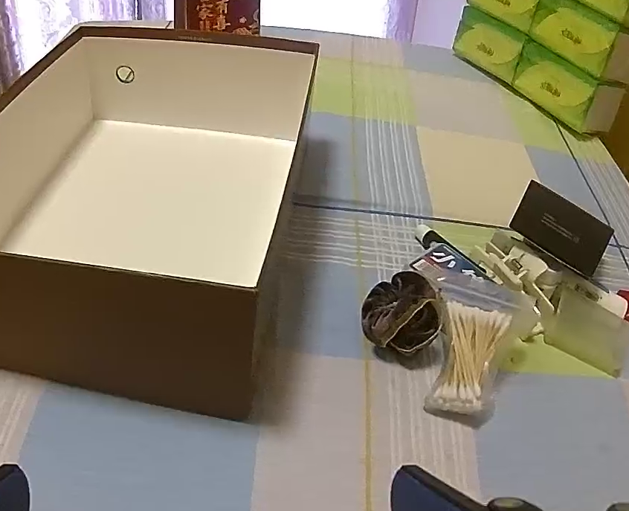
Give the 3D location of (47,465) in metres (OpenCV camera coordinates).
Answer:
(-0.159, 0.125, 0.289)

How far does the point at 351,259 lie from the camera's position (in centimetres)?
46.8

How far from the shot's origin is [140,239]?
1.463ft

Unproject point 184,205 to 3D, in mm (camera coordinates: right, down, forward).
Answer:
(-115, -46, 485)

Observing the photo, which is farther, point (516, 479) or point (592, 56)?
point (592, 56)

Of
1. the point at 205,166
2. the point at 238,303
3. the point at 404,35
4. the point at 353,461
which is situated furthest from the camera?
the point at 404,35

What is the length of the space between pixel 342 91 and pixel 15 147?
16.29 inches

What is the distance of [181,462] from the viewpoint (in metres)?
0.308

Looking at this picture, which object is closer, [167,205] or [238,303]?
[238,303]

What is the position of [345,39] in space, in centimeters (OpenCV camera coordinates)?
(5.9, -34.2, 83.4)

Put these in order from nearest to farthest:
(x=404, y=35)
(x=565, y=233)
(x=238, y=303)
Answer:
(x=238, y=303), (x=565, y=233), (x=404, y=35)

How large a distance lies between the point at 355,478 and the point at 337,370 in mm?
83

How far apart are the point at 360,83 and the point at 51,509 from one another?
62.4 cm

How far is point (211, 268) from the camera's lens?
430 mm

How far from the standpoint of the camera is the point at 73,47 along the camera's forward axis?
49.6 centimetres

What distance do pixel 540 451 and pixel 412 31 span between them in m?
1.518

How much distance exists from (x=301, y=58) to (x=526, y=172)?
0.287 meters

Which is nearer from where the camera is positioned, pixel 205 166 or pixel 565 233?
pixel 565 233

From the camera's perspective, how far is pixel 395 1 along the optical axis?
1.556m

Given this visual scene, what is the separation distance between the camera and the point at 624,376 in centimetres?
41.0

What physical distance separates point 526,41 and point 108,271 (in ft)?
2.303

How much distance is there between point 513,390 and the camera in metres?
0.386

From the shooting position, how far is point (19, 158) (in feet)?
1.422
